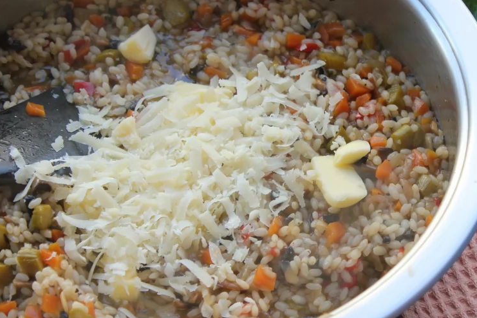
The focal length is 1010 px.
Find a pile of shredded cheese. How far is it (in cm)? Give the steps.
Pixel: (184, 177)
Endpoints: (65, 240), (327, 99)
Size in the image = sqrt((327 - 65)^2 + (240 - 99)^2) = 298 px
Real size ≈ 14.9 cm
Depth = focal length * real size / size in the image = 1010 * 14.9 / 298 = 50.5 cm
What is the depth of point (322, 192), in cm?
51.1
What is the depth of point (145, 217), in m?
0.492
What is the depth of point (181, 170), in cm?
50.2
